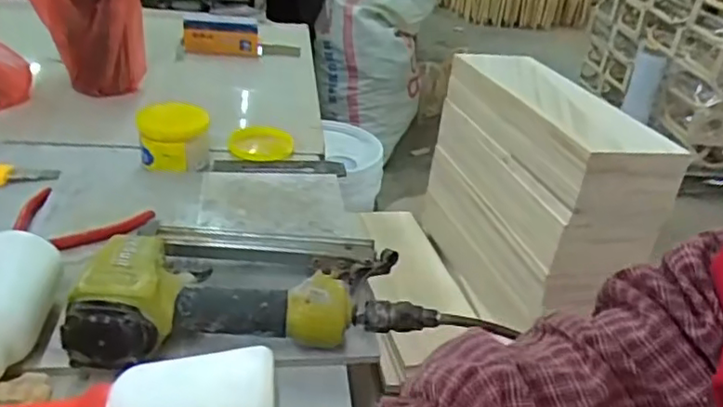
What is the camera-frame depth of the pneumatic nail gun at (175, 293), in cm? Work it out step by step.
Edge pixels: (66, 304), (389, 271)
Actual span parallel to the image plane ≈ 25.7 cm
Span in pixels = √((389 - 66)² + (304 - 271)²) = 325 px
Focal length ≈ 630 px
Distance = focal length × actual span / span in pixels = 630 × 25.7 / 325 = 49.8 cm
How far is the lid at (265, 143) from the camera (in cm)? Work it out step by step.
Edge pixels: (227, 143), (294, 143)
Actual span parallel to the image plane ≈ 8.4 cm
Span in pixels = 294 - 227 = 67 px
Distance = focal length × actual span / span in pixels = 630 × 8.4 / 67 = 79.0 cm
